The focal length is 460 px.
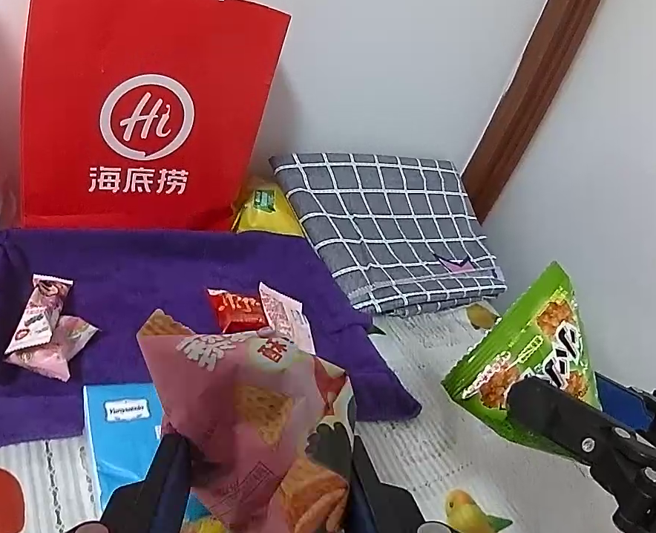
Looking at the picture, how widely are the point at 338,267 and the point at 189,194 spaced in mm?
175

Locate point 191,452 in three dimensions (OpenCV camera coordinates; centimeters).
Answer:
(-3.4, 4.6, 10.4)

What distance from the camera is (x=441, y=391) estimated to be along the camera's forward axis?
17.76 inches

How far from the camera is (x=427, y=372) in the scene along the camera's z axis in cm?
46.7

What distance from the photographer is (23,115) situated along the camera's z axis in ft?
0.998

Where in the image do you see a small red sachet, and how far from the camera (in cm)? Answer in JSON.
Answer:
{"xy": [236, 312], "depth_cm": 39.4}

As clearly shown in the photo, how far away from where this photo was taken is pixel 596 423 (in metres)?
0.135

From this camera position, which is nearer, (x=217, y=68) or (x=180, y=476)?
(x=180, y=476)

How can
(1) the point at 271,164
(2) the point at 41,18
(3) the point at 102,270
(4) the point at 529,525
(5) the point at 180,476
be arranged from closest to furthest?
(5) the point at 180,476 → (2) the point at 41,18 → (4) the point at 529,525 → (3) the point at 102,270 → (1) the point at 271,164

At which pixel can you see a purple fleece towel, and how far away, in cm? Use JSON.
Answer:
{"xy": [136, 292], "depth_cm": 39.9}

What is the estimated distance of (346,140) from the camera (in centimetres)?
62.2

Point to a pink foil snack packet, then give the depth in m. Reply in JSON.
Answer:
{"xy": [254, 410], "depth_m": 0.103}

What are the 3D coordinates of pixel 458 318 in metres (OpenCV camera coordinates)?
(0.174, 0.064, 0.586)

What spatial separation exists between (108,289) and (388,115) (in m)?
0.443

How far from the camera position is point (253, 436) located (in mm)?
101

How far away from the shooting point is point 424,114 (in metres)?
0.656

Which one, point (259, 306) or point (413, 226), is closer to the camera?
point (259, 306)

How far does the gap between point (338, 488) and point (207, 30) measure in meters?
0.369

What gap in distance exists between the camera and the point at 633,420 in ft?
0.566

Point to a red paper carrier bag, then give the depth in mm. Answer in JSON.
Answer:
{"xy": [151, 106], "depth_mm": 358}

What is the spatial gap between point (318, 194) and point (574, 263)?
0.433 meters
